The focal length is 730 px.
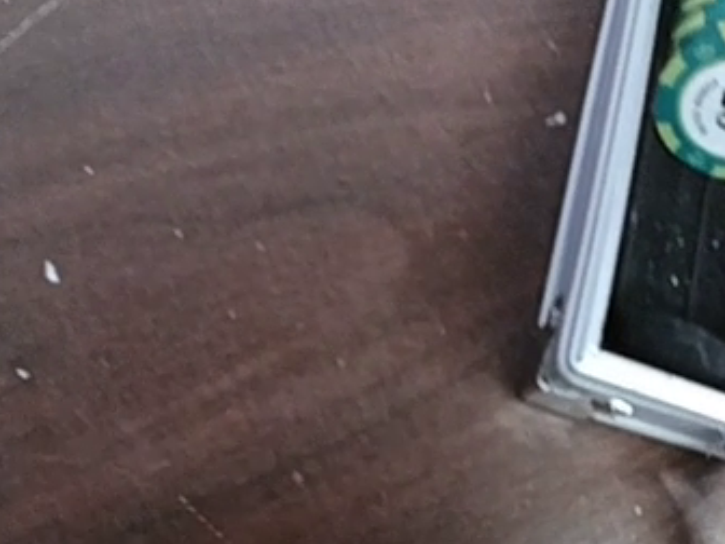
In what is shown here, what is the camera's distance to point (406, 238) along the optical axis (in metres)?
0.16

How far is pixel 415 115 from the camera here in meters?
0.17

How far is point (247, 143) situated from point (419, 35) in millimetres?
51

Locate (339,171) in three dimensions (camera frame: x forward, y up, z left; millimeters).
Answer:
(160, 22, 5)

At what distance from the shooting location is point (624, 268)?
14.8 centimetres

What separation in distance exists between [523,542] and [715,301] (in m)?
0.07

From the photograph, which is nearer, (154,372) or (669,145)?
(154,372)

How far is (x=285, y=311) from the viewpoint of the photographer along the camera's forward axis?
14.8cm

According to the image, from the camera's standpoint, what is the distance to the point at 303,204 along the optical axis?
15.7 centimetres

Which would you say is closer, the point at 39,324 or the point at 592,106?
the point at 39,324

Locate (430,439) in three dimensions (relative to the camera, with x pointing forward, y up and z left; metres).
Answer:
(0.142, -0.033, -0.013)

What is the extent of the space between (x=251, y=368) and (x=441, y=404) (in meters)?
0.04

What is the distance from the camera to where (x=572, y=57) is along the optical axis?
179 mm

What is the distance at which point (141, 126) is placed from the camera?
159mm

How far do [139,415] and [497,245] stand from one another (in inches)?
3.31

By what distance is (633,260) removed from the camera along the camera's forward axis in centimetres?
15.1

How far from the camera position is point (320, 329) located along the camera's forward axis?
14.8 centimetres

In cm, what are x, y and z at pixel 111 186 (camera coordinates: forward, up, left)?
(15.4, 1.9, 5.5)

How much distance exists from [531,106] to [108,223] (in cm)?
10.2

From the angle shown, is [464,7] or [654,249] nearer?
[654,249]

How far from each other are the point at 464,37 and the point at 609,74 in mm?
39
